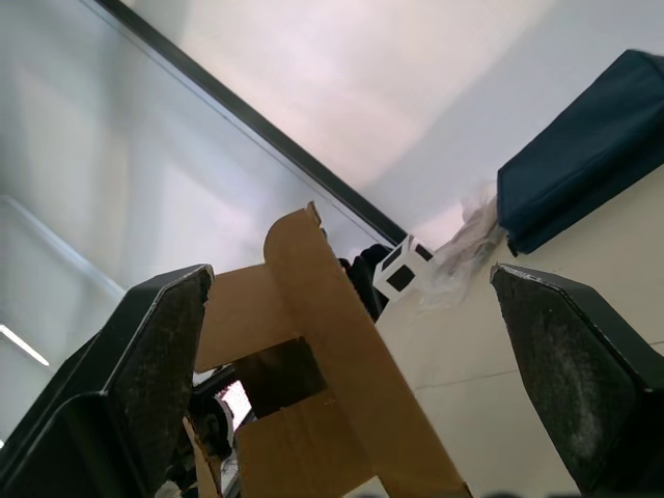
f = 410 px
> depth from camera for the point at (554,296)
roughly 7.6 centimeters
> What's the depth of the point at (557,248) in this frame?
roughly 47.1 centimeters
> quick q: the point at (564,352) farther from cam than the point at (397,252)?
no
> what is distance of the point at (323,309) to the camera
roughly 11.3 centimeters
